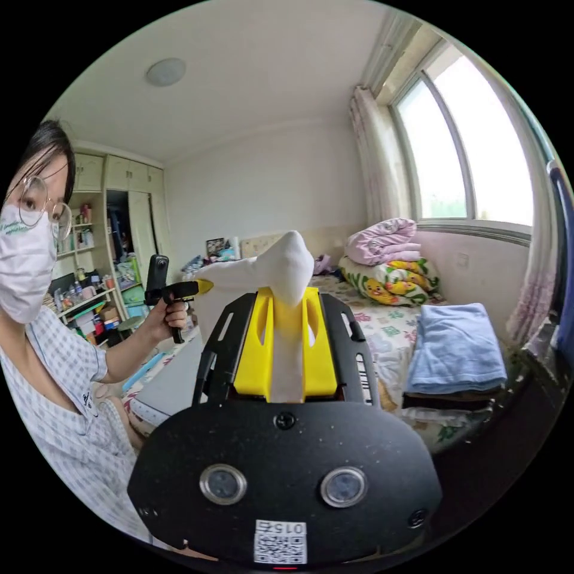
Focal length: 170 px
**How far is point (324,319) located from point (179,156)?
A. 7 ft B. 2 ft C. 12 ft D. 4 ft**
C. 12 ft

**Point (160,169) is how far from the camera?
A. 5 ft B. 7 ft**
B. 7 ft

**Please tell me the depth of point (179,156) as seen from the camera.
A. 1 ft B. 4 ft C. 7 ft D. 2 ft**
C. 7 ft

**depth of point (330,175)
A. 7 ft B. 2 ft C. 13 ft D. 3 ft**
A. 7 ft

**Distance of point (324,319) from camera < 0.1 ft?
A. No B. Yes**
A. No

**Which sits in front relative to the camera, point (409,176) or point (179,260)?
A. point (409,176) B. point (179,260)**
A. point (409,176)

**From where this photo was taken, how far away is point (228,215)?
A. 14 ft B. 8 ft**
B. 8 ft

